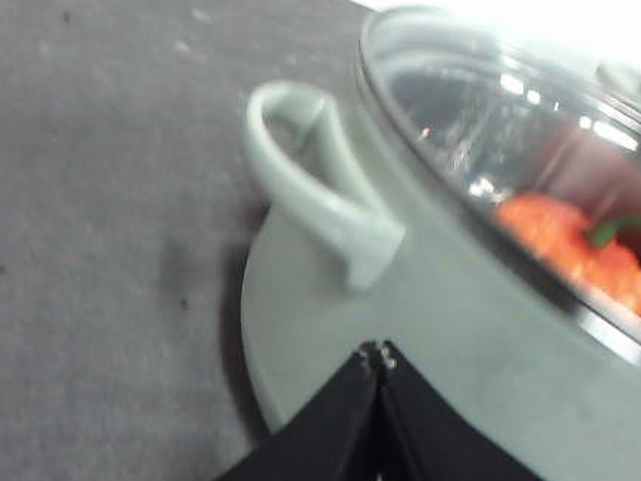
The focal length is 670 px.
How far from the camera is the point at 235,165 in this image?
407 mm

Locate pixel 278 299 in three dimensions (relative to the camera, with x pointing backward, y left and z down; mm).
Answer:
(-245, 15, 21)

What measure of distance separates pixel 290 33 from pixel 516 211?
1.225ft

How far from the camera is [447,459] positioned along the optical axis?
0.279 ft

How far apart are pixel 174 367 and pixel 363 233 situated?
126 millimetres

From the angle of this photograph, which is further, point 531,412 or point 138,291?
point 138,291

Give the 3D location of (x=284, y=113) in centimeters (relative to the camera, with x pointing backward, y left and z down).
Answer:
(-22.4, 1.2, -4.2)

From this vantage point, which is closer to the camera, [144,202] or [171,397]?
[171,397]

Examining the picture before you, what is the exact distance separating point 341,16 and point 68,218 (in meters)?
0.460

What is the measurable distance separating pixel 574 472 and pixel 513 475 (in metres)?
0.112

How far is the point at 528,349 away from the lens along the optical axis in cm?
16.9

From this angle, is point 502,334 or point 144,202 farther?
point 144,202

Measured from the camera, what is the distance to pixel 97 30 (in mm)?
466

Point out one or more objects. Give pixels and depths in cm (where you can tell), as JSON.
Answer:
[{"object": "steamer", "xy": [456, 344], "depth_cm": 18.2}, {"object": "lid", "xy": [585, 171]}, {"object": "orange pumpkin", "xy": [571, 241], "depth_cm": 28.6}]

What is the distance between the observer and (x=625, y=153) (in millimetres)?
335

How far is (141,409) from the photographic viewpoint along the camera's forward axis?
0.257 meters

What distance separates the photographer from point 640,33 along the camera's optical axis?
0.844 meters

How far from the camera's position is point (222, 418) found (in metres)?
0.267
